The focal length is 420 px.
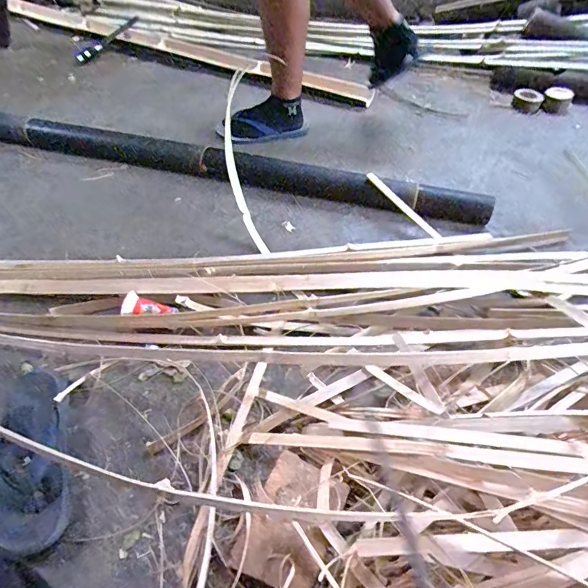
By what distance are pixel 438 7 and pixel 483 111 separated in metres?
0.654

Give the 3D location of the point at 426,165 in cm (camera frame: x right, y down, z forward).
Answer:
(36.6, -35.0, 118.7)

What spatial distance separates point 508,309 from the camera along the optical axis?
31.65 inches

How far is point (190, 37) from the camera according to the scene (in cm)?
160.4

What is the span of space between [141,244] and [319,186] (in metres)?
0.462

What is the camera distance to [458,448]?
1.840 ft

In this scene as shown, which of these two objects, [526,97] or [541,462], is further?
[526,97]

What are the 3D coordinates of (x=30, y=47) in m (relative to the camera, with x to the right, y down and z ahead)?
(-0.962, -0.894, 1.569)

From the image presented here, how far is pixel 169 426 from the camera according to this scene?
681 mm

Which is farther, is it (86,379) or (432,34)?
(432,34)

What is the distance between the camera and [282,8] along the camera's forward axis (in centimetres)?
106.2

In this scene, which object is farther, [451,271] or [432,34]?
[432,34]

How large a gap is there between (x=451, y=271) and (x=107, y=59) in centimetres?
143.5

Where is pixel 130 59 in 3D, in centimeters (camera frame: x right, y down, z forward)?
(-58.3, -83.2, 153.8)

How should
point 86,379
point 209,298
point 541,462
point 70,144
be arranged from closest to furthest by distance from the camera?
point 541,462
point 86,379
point 209,298
point 70,144

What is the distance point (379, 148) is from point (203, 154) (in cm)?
49.6

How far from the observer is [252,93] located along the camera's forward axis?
1420 millimetres

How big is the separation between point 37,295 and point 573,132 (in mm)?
1424

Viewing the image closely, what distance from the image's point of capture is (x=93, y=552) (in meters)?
0.565

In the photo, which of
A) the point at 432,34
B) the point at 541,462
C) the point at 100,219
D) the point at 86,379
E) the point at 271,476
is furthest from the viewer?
the point at 432,34

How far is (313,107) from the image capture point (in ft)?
4.201

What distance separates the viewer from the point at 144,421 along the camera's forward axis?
691mm

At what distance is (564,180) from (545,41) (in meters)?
0.677
